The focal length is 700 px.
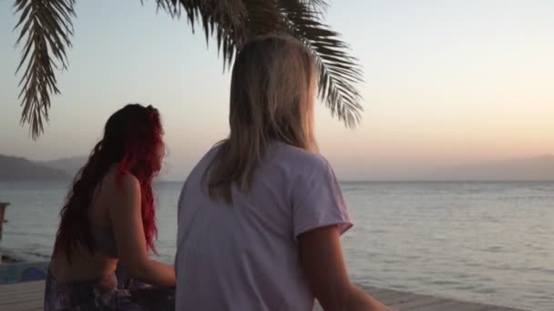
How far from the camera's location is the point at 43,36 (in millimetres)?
5758

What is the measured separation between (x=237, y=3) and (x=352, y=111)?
1909mm

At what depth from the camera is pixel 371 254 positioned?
18734 mm

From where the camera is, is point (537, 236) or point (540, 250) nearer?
point (540, 250)

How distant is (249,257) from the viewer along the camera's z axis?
152 cm

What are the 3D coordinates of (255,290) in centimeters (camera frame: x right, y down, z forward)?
(-5, 29, 152)

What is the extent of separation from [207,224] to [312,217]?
0.94 feet

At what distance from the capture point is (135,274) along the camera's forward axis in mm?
2768

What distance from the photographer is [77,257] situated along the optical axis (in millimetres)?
2832

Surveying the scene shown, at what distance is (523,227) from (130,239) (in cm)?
2795

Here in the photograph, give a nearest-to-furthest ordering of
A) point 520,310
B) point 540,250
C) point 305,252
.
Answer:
point 305,252 → point 520,310 → point 540,250

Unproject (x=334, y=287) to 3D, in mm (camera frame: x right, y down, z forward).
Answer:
(118, 271, 1429)

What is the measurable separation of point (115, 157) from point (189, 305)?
1.35 m

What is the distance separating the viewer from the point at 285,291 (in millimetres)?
1511

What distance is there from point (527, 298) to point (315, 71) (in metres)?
10.9

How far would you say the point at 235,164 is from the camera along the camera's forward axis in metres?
1.57

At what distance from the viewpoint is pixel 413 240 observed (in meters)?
23.4

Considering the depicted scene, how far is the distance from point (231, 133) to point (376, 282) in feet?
40.7

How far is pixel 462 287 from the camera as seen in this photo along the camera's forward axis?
42.1 feet

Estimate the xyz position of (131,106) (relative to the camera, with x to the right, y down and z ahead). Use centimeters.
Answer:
(-60, -20, 287)

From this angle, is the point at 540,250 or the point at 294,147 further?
the point at 540,250

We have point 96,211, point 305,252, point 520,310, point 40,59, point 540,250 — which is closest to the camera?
point 305,252

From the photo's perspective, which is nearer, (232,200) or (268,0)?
(232,200)
